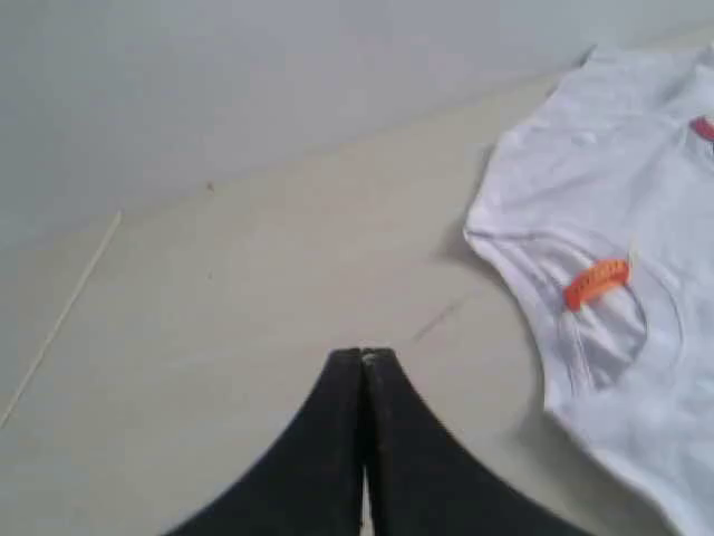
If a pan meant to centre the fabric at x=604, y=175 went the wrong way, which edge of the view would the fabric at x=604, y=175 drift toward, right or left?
Right

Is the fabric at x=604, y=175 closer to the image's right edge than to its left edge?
Yes

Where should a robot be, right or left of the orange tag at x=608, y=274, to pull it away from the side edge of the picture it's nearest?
Left

